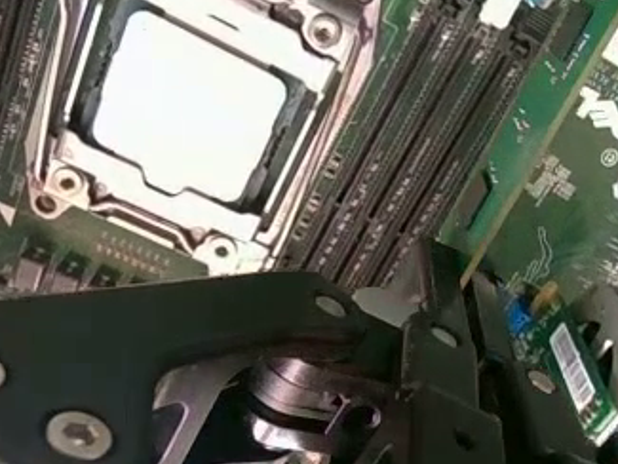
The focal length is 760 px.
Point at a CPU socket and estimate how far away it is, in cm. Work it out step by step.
Location: (208, 77)
Opposite edges: (55, 46), (335, 138)
Size in the image = √((335 - 55)² + (138 - 46)²) = 295 px
Actual size ≈ 7.6 cm
Distance = focal length × actual size / size in the image = 760 × 7.6 / 295 = 19.6 cm
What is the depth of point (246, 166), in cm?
20.9
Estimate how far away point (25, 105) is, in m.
0.20
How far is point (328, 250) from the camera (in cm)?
22.8
